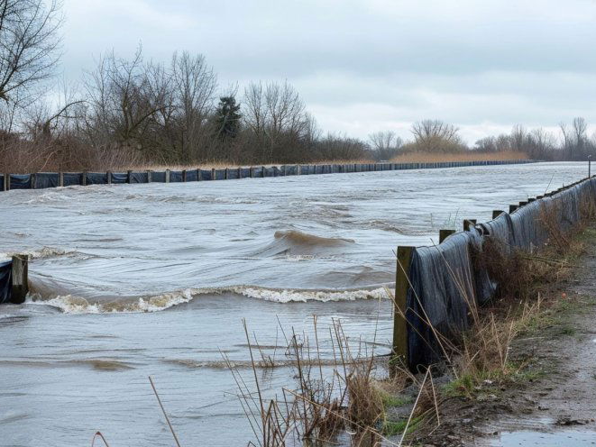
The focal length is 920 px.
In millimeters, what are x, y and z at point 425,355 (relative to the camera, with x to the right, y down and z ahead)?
(961, 999, 6924)

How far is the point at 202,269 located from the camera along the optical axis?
1431 cm

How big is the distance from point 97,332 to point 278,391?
3369 millimetres

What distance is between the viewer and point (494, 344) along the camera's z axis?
664 centimetres

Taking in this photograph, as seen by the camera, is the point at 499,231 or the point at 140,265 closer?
the point at 499,231

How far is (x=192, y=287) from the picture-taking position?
40.7 ft

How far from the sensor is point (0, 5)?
1699 inches

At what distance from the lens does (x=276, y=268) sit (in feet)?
47.0

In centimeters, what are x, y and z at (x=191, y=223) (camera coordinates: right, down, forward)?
(-269, -1, 2325)

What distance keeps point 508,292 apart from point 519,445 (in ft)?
18.2

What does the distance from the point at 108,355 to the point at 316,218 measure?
1629 cm

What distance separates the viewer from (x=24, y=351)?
28.4ft

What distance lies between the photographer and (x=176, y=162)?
235 ft

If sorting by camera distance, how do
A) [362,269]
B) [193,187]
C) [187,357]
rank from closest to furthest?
[187,357]
[362,269]
[193,187]

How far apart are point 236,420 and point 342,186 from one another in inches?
1609

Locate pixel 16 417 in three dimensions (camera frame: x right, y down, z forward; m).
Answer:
(-1.95, 1.35, 6.40)

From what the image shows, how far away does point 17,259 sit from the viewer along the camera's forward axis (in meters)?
11.3

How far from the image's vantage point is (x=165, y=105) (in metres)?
73.4

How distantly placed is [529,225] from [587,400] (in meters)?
7.76

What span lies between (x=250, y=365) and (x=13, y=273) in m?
4.65

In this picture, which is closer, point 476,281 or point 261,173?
point 476,281

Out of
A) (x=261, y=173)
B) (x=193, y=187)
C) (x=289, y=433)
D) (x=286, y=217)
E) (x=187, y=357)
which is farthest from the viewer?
(x=261, y=173)

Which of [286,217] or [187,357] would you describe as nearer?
[187,357]
